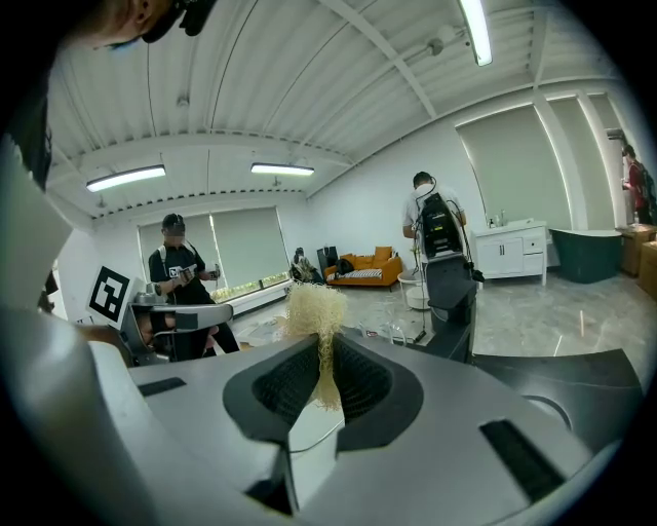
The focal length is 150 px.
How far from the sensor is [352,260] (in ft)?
11.814

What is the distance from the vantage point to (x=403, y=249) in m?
2.852

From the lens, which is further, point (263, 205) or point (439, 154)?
point (263, 205)

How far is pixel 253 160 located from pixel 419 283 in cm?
323.1

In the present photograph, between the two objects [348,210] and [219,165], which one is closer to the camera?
[219,165]

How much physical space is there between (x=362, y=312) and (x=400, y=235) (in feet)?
5.522

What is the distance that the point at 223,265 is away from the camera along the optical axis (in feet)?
10.709

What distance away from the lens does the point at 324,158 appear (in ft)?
8.576

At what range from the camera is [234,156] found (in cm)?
206.8

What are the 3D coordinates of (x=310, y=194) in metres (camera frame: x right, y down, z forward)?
(-0.516, -1.905, 4.339)

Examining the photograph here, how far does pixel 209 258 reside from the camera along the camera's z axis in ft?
10.043

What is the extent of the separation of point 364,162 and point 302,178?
1.574 metres

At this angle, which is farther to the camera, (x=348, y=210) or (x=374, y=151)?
(x=348, y=210)

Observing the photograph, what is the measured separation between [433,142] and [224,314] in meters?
3.316

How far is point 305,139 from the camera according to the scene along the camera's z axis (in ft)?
6.862

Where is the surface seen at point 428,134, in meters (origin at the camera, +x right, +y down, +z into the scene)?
(1.717, -2.151, 1.947)

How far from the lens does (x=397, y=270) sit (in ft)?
9.262

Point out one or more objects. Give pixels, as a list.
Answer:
- tuft (313, 308)
